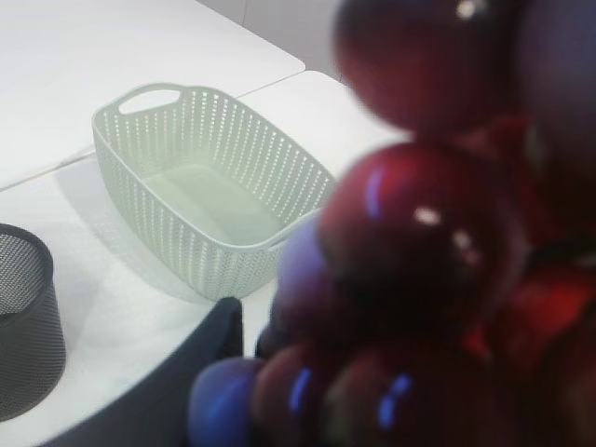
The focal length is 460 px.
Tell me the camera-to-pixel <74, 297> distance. approx. 0.372 m
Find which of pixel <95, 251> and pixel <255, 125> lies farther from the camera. pixel <255, 125>
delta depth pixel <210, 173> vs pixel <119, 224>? approx. 0.082 m
